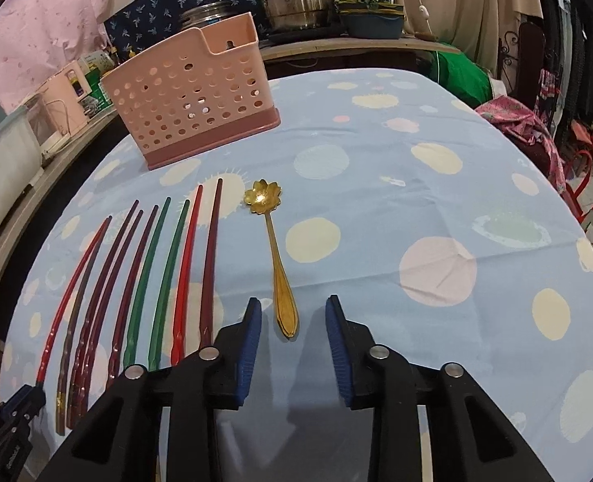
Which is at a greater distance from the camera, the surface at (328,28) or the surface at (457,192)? surface at (328,28)
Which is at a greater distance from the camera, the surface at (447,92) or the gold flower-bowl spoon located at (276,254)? surface at (447,92)
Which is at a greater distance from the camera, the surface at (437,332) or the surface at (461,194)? surface at (461,194)
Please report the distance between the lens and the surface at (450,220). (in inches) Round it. 6
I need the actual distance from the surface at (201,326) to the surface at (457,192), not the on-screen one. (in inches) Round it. 8
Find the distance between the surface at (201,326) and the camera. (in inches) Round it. 5
